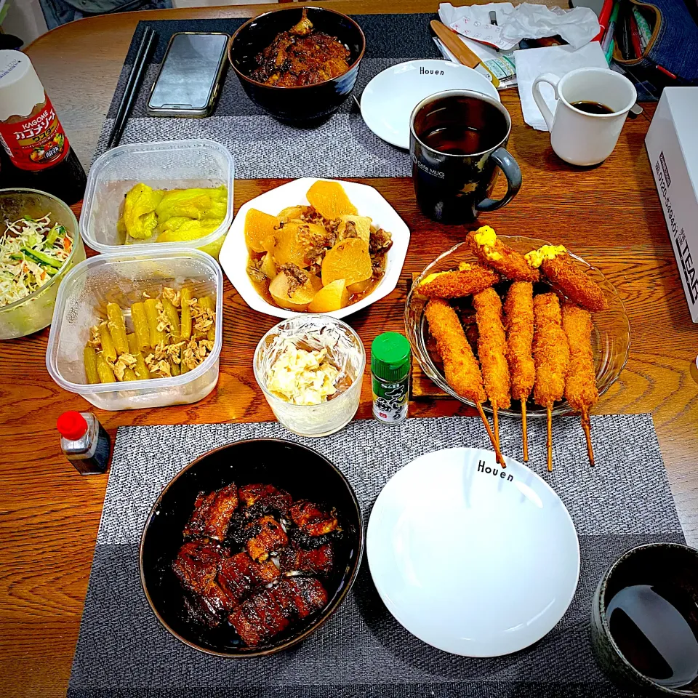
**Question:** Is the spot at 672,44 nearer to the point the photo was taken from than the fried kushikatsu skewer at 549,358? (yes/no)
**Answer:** no

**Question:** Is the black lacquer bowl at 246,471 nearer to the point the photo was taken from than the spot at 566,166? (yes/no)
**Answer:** yes

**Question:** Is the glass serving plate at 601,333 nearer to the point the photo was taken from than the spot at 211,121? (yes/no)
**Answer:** yes

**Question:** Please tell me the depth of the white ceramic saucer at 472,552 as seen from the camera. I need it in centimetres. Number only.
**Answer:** 72.0

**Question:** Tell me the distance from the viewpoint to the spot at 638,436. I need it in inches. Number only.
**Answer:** 30.7

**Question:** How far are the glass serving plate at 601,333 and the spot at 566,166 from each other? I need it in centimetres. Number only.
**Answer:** 21.9

